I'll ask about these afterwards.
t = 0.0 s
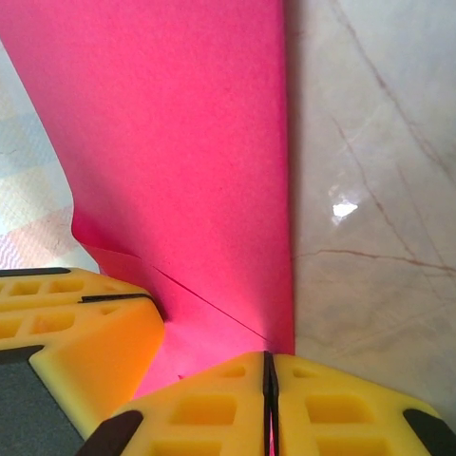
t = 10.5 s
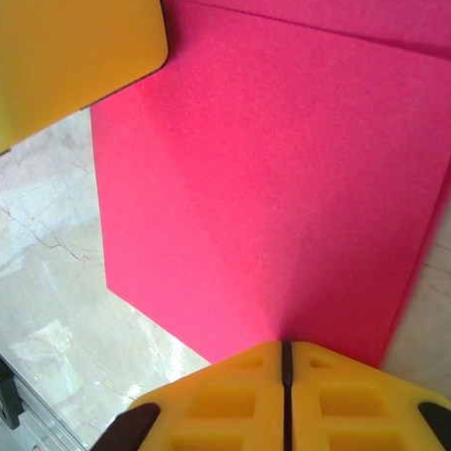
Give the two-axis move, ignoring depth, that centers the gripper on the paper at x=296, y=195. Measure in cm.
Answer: 0.1cm to the right, 4.3cm up
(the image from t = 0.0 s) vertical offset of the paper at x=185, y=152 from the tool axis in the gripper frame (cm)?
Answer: 5.3cm up
